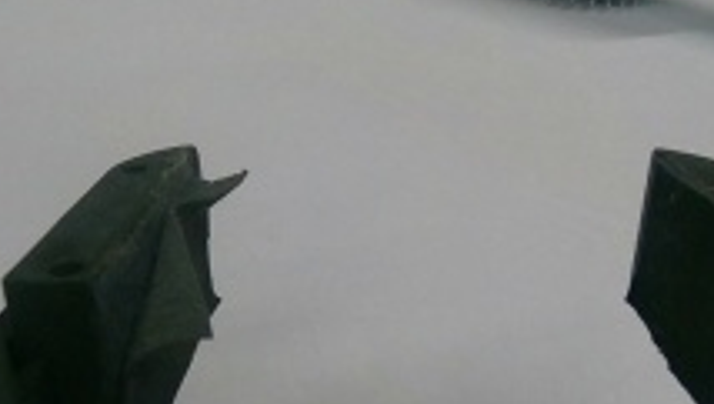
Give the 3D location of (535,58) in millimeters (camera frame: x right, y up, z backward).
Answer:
(63, 50, -254)

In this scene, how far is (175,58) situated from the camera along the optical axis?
22.6 centimetres

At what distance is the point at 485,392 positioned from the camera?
150 mm

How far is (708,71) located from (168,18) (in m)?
0.192

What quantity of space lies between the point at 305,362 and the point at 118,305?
76mm

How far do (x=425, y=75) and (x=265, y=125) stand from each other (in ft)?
0.197

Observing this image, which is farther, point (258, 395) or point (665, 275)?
point (258, 395)

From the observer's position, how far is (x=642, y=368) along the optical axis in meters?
0.159

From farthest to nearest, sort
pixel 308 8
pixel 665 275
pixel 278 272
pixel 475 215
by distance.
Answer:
pixel 308 8 > pixel 475 215 > pixel 278 272 > pixel 665 275

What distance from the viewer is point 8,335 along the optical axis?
77mm

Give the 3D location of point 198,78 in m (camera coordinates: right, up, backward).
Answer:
(-0.047, 0.036, -0.220)

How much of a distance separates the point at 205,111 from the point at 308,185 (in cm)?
4.1

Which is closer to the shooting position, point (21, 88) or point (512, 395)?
point (512, 395)

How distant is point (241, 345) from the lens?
152mm

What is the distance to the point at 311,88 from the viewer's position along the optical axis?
0.224m

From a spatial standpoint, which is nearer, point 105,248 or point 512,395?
point 105,248

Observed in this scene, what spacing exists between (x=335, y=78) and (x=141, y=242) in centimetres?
15.1

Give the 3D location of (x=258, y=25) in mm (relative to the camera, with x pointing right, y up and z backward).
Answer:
(-32, 58, -247)

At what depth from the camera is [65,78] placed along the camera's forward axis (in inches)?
8.38

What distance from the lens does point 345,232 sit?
7.10 inches

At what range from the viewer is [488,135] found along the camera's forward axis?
0.714ft

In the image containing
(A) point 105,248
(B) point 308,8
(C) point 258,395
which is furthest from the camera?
(B) point 308,8

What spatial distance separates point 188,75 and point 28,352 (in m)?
0.155
